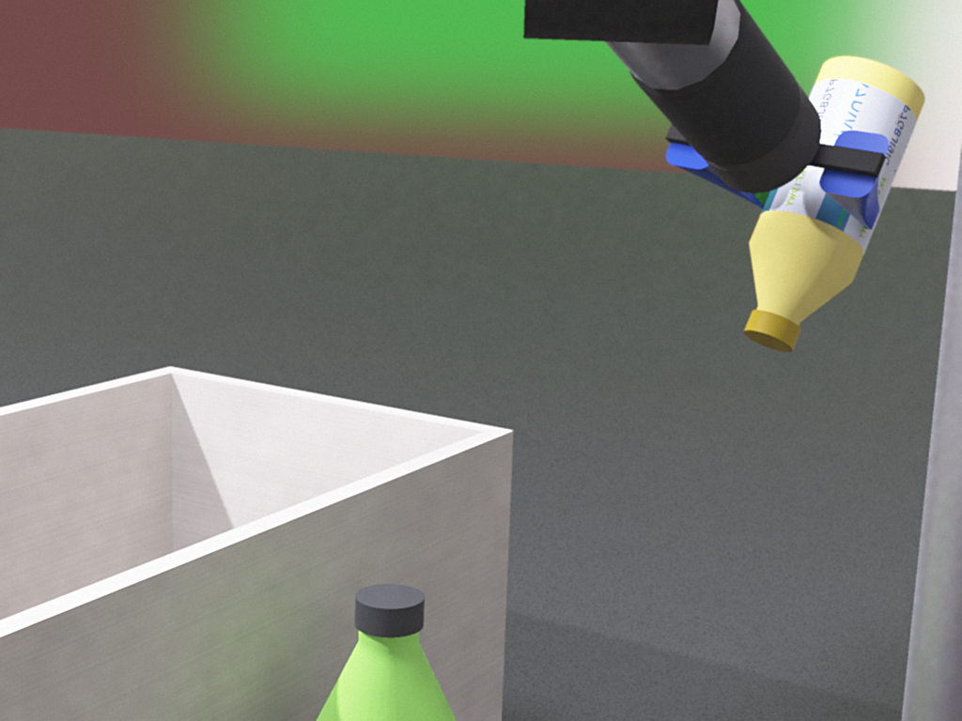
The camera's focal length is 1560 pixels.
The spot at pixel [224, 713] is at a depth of 69.5 centimeters.
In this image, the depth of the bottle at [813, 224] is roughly 88.4 centimeters.
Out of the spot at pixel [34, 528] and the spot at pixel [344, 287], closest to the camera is the spot at pixel [34, 528].
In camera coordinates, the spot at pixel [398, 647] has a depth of 66.4 centimeters.
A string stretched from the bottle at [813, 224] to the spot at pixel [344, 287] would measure 182.0 centimeters.
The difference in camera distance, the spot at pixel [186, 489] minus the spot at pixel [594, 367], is -108.3 centimeters.
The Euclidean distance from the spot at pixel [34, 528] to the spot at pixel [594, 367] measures 125.3 centimeters.
